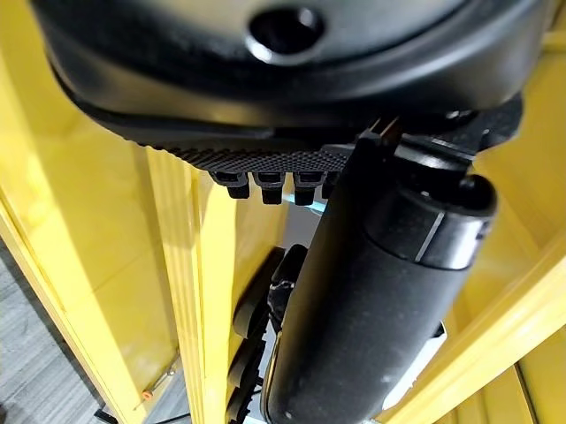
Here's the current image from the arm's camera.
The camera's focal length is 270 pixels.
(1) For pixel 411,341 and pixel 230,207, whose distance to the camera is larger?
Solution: Pixel 230,207 is further.
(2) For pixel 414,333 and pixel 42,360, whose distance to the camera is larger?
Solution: Pixel 42,360 is further.
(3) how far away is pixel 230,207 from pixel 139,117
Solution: Approximately 29.4 cm.
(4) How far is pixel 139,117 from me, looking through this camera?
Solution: Roughly 6.0 cm from the viewpoint.
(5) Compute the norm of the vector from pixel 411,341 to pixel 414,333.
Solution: ~0.3 cm
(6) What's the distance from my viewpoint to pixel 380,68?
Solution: Somewhere near 4.8 cm.
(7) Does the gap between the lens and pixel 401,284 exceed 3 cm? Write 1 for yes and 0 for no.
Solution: 1
